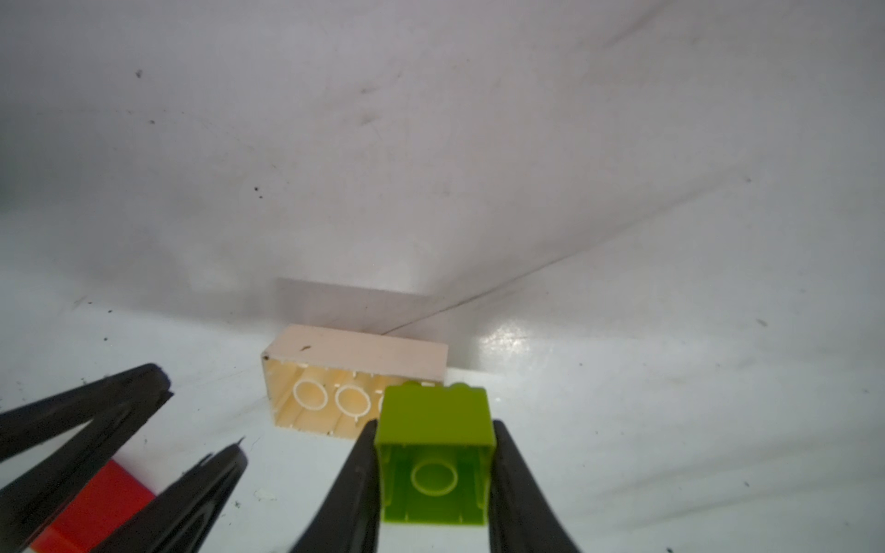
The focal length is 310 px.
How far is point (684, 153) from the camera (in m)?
0.090
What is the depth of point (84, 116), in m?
0.111
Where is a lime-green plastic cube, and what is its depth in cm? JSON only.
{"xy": [434, 436], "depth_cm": 8.0}
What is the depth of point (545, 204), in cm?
10.0
